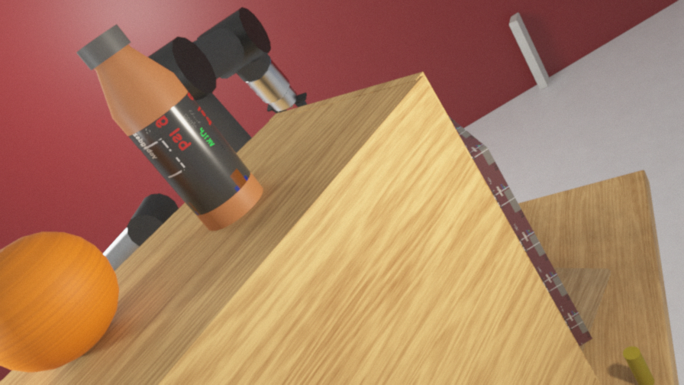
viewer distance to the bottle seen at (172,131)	0.35 meters.
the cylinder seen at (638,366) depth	0.59 meters.
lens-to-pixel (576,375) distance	0.52 meters.
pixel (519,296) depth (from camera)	0.47 meters.
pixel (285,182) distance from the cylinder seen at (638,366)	0.44 meters.
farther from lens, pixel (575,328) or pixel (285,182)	Pixel (575,328).
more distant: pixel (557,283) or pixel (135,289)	Pixel (557,283).
